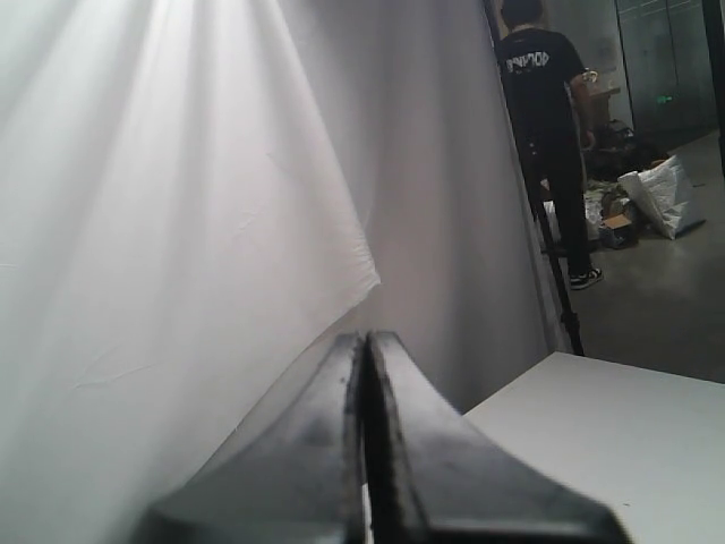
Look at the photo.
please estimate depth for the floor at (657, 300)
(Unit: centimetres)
230.6 cm
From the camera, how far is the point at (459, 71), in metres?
1.068 m
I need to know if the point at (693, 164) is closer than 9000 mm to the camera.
Yes
